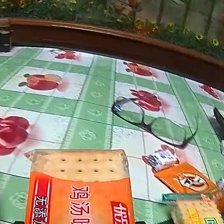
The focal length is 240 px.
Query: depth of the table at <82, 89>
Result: Estimated at 44.7 centimeters.
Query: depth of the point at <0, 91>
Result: Estimated at 38.4 centimeters.
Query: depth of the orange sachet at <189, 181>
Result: Estimated at 26.6 centimeters.
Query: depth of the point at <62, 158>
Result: Estimated at 13.5 centimeters.
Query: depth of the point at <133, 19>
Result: Estimated at 130.2 centimeters.
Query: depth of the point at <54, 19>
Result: Estimated at 126.3 centimeters.
